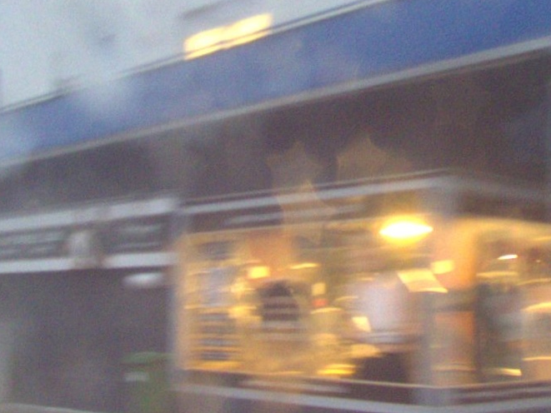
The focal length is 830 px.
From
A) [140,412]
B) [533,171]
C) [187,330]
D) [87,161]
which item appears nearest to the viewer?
[533,171]

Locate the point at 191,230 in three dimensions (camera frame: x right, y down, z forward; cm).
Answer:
(-112, 31, 1107)

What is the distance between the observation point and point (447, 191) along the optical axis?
336 inches

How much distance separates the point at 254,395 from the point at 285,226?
2.02 m

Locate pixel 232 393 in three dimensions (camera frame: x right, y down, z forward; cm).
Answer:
(-53, 226, 1015)

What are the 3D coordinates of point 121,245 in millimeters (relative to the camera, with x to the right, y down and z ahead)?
(-2166, 533, 11638)

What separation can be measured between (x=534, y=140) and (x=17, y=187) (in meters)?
8.35

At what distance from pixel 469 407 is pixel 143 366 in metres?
4.02

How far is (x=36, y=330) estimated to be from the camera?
13.4 meters

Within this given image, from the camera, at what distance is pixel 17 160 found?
13.0m

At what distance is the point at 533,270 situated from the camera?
9551 mm

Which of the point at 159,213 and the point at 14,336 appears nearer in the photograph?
the point at 159,213

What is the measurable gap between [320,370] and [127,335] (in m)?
3.56

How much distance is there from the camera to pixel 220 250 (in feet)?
34.6

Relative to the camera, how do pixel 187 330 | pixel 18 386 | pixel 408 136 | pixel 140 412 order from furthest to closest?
1. pixel 18 386
2. pixel 187 330
3. pixel 140 412
4. pixel 408 136

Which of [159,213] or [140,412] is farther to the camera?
[159,213]

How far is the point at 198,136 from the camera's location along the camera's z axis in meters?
10.9

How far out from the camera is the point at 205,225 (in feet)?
35.9

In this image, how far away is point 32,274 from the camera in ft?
44.2

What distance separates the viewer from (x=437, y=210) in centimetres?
854

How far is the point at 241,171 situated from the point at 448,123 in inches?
112

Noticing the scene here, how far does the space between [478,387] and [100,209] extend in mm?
6162

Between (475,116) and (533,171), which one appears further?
(533,171)
